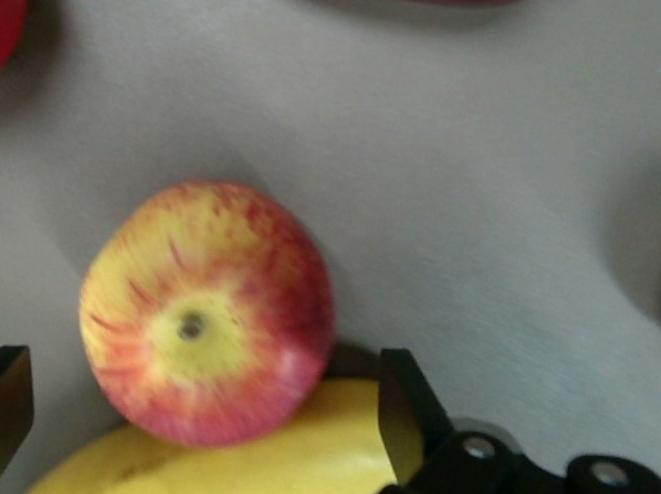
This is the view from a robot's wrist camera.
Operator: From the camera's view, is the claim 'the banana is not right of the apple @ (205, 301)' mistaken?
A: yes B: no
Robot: A: yes
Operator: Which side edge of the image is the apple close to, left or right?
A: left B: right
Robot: A: left
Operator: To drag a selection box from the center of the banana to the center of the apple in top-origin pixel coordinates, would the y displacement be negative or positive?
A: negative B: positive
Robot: A: negative
